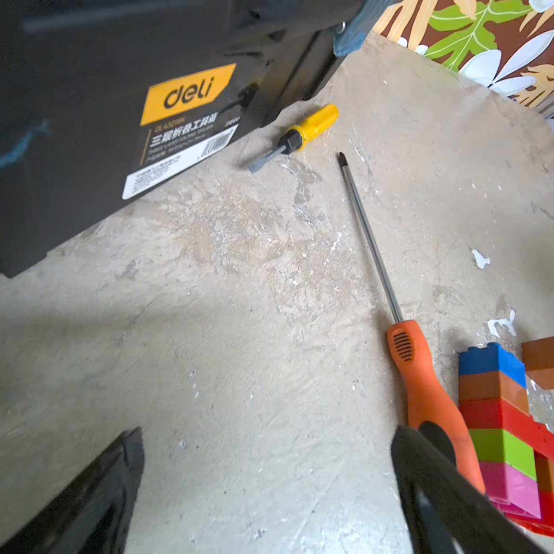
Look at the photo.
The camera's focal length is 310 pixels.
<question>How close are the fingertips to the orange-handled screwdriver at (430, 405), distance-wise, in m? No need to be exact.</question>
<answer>0.14 metres from the fingertips.</answer>
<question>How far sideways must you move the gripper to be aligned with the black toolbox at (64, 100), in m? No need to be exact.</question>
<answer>About 0.05 metres to the left.</answer>
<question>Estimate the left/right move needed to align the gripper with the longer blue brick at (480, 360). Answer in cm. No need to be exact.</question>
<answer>About 16 centimetres to the right.</answer>
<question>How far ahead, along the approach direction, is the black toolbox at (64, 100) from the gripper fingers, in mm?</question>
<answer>About 20 millimetres, forward only.</answer>
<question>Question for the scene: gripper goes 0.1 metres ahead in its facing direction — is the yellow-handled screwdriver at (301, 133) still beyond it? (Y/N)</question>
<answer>Y</answer>
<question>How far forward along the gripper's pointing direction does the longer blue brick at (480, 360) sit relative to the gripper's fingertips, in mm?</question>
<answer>It's 122 millimetres.</answer>
